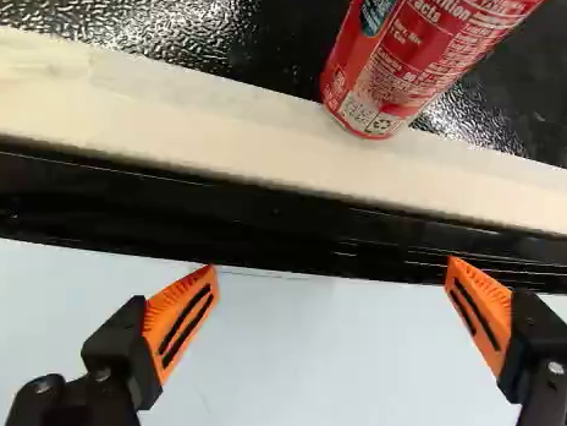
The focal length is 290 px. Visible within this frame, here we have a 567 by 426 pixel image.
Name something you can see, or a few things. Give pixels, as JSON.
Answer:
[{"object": "red can", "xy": [424, 12]}]

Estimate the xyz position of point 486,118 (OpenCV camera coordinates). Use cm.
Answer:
(13.9, -6.6, 17.9)

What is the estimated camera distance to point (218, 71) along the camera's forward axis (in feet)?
0.516

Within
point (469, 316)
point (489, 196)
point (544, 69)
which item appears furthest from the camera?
point (544, 69)

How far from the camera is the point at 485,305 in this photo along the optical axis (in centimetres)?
12.3

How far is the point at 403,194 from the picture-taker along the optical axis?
155 millimetres

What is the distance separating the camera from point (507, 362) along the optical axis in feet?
0.351

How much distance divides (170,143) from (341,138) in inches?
3.24

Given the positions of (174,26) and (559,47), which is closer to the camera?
(174,26)

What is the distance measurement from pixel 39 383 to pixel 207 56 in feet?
0.505

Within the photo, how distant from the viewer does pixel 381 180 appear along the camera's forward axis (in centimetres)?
15.4

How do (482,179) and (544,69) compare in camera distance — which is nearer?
(482,179)

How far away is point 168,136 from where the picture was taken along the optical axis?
0.139 metres

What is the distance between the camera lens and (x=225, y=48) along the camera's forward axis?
0.160 metres

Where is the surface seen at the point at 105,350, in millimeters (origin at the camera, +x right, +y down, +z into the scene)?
(-64, 50, 120)

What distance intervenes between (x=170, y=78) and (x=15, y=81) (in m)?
0.059

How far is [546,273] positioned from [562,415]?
0.150 m

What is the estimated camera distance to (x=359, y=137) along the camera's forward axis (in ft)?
0.505
